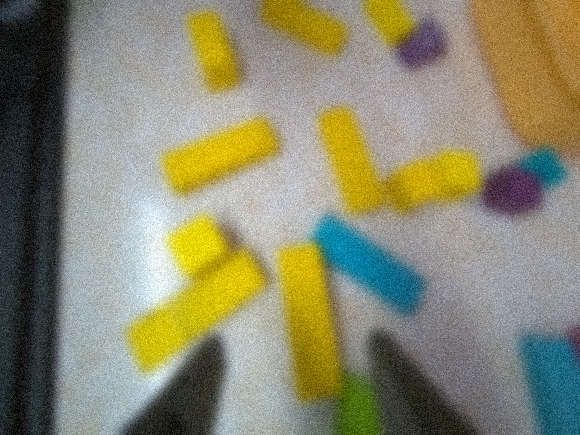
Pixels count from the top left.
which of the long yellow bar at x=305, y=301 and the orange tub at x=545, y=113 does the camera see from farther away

The orange tub is farther.

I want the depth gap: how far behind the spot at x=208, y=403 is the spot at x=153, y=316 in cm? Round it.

The gap is 8 centimetres.

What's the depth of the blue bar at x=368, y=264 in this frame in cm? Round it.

Around 18 centimetres.

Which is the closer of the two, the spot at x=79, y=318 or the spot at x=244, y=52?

I'd say the spot at x=79, y=318.

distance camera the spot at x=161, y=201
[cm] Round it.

About 20 centimetres from the camera.

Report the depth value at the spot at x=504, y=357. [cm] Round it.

19 centimetres from the camera.

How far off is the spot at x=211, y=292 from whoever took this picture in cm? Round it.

Close to 17 centimetres.

